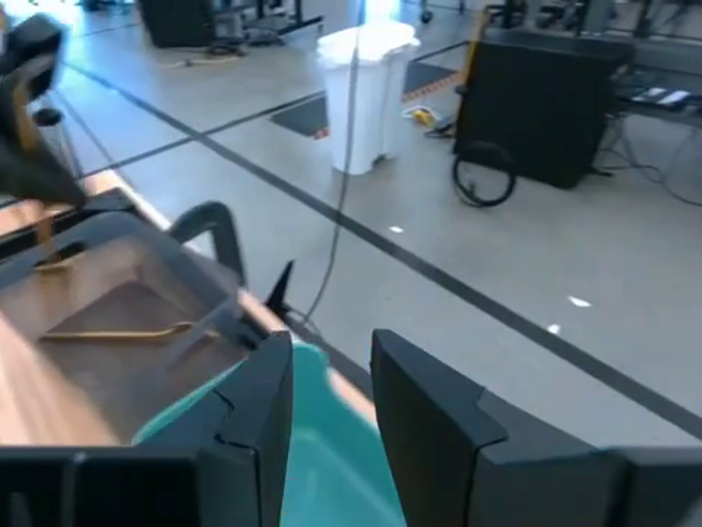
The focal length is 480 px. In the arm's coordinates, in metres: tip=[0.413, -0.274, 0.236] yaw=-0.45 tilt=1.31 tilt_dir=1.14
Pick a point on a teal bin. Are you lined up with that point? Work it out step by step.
Teal bin: at (340, 495)
Going straight down, the gripper lands: below the picture
Gap right in the picture ≈ 0.004 m
Gap up in the picture ≈ 0.089 m
Picture right, in the arm's axes = (cos(yaw), sin(yaw)) = (cos(-0.45), sin(-0.45)) = (0.900, -0.435)
Picture up, in the arm's axes = (-sin(yaw), cos(yaw)) = (0.435, 0.900)
Move = gap right × picture right + gap up × picture up = 0.004 × (0.900, -0.435) + 0.089 × (0.435, 0.900) = (0.042, 0.078) m
Goal = tip + move = (0.413, -0.274) + (0.042, 0.078) = (0.455, -0.196) m
Distance to move = √(0.042² + 0.078²) = 0.089 m
Lined up (within 0.02 m)? 0.089 ≥ 0.02, so no
